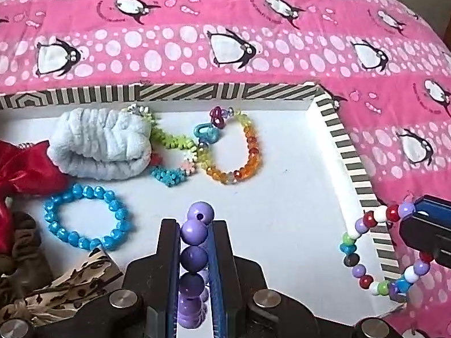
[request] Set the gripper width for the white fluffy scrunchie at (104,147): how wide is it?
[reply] 79 mm.
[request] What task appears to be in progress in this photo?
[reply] Sorting bracelets and hair accessories
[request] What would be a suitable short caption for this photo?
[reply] Gripper handling beaded bracelets above a box
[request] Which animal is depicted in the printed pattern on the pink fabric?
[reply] The pink fabric is printed with penguins.
